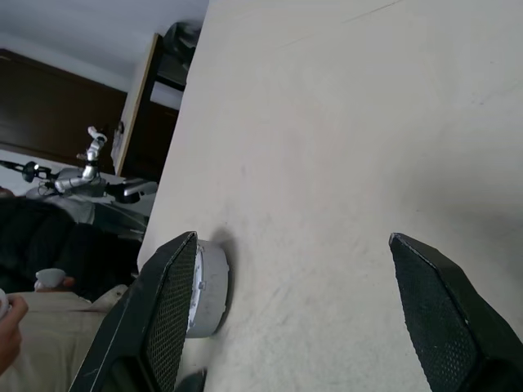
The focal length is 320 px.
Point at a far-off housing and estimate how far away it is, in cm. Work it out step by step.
Pixel: (204, 285)
Endpoints: (204, 337), (215, 244)
Span in the image = sqrt((215 - 204)^2 + (337 - 244)^2) = 94 px
True span ≈ 8.2 cm
Distance = focal length * true span / span in the image = 320 * 8.2 / 94 = 27.9 cm
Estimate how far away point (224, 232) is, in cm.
31.3
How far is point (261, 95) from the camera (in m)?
0.33
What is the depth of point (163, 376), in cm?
7.1
